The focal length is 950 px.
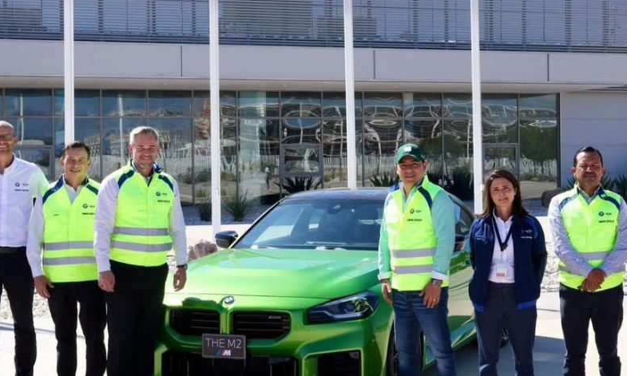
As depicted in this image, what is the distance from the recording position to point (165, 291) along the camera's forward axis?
663 cm

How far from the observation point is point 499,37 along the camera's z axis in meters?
26.9

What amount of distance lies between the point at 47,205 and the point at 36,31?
63.5 feet

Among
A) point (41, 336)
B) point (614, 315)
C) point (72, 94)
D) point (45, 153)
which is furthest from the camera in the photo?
point (45, 153)

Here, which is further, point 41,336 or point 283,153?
point 283,153

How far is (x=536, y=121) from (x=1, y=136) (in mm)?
22445

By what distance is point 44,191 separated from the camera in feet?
21.7

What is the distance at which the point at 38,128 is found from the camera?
80.2ft

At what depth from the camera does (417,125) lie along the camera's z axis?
26.5m

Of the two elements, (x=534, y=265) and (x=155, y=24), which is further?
(x=155, y=24)

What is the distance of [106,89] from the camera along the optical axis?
24.7 m

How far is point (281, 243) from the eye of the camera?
7641mm

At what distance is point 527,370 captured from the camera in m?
5.92

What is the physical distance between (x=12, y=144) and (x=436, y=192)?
2951 millimetres

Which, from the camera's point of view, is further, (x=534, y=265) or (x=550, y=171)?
(x=550, y=171)

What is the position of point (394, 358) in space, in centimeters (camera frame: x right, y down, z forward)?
(54, 114, 635)

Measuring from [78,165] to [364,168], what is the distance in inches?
782

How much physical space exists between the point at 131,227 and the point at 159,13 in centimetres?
1970

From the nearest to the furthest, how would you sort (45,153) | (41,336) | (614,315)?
(614,315) → (41,336) → (45,153)

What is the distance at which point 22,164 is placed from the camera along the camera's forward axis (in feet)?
22.1

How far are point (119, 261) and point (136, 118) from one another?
1919 centimetres

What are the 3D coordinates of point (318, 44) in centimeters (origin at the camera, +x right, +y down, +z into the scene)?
(13, -391, 2574)

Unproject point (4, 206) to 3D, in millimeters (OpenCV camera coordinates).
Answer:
(-2086, 122, 6569)
